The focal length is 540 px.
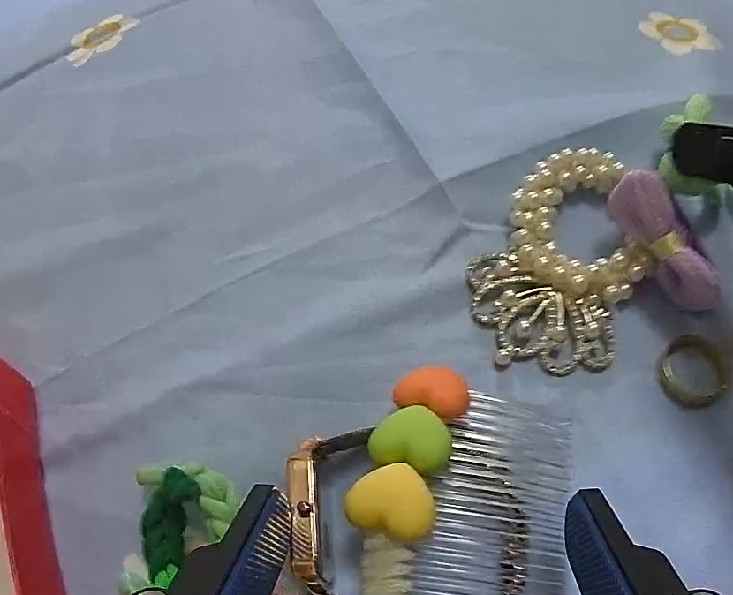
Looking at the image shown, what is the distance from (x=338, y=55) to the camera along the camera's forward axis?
23.6 cm

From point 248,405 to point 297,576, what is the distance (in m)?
0.05

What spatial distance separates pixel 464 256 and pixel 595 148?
0.07m

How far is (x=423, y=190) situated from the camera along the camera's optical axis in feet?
0.62

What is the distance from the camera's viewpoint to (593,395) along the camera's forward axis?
0.483 feet

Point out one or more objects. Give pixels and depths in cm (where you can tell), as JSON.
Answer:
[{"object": "purple bow tie", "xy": [665, 245]}, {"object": "blue bed sheet", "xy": [294, 148], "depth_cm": 20.5}, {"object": "green braided band", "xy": [188, 528]}, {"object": "pearl bracelet", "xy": [563, 237]}, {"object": "gold watch", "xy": [312, 528], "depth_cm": 11.9}, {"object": "red box", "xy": [11, 448], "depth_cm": 13.2}]

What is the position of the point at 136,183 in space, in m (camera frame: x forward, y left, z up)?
(0.205, 0.094, 0.048)

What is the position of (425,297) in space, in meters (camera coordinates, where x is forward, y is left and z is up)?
(0.168, -0.018, 0.000)

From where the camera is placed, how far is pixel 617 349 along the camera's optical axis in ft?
0.51

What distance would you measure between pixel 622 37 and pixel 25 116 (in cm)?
31.9

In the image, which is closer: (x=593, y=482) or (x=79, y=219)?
(x=593, y=482)

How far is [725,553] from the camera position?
0.12 meters

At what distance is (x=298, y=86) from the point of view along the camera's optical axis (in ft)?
0.74

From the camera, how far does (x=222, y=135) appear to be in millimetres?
213

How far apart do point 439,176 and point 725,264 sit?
0.11 metres

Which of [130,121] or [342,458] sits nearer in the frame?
[342,458]

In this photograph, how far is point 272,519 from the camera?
10.7 centimetres

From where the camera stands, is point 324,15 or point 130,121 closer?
point 130,121
